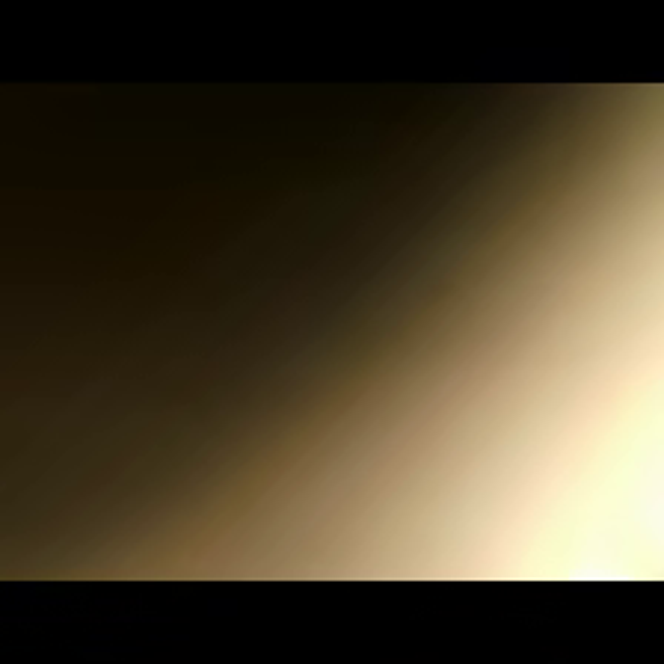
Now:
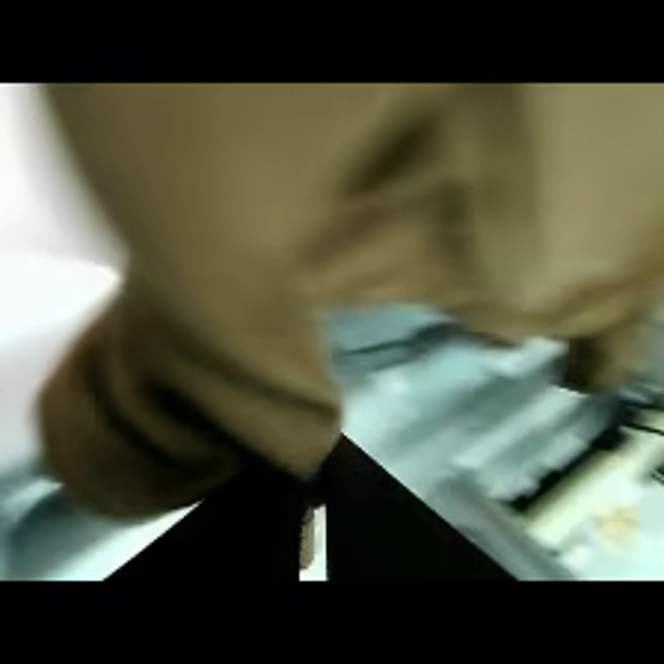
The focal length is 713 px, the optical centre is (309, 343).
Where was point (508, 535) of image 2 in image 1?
out of view
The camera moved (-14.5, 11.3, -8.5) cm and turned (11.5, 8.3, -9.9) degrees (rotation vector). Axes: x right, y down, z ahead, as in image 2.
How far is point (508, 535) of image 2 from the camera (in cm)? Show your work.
In image 1: out of view, so can't triangulate
Estimated depth: about 36.3 cm
